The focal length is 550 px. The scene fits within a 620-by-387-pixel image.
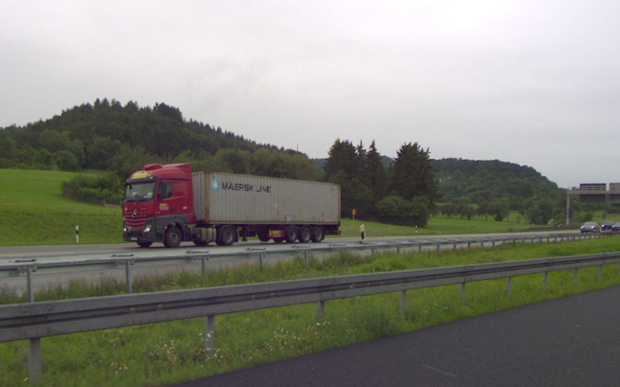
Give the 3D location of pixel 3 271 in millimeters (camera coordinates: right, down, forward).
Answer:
(-4901, 1183, 8130)

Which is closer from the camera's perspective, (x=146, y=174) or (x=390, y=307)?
(x=390, y=307)

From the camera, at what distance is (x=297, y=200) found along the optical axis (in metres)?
32.8

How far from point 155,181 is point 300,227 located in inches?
394

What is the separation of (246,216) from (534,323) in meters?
21.5

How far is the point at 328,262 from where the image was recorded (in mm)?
15204

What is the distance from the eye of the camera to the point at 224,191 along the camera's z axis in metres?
27.8

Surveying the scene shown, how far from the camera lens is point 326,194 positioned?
35.3 m

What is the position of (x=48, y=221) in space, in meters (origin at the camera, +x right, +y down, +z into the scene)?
(-15.86, 1.60, 31.37)

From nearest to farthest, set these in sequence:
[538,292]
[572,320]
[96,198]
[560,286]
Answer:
[572,320], [538,292], [560,286], [96,198]

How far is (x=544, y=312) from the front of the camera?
9.67 metres

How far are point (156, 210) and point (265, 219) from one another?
7.54 metres

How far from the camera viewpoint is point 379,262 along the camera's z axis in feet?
49.5

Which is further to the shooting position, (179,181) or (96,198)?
(96,198)

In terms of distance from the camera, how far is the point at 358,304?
8.59 meters

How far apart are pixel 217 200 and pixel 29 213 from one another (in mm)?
12945

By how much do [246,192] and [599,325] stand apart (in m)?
22.0

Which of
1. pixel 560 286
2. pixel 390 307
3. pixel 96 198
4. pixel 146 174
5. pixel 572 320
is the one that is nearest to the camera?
pixel 390 307

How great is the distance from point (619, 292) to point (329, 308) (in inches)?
323

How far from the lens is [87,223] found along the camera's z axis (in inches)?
1311

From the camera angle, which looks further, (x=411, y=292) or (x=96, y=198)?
(x=96, y=198)

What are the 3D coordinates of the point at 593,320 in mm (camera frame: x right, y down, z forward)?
(4410, 1942, 9217)

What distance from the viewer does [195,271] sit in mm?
12001
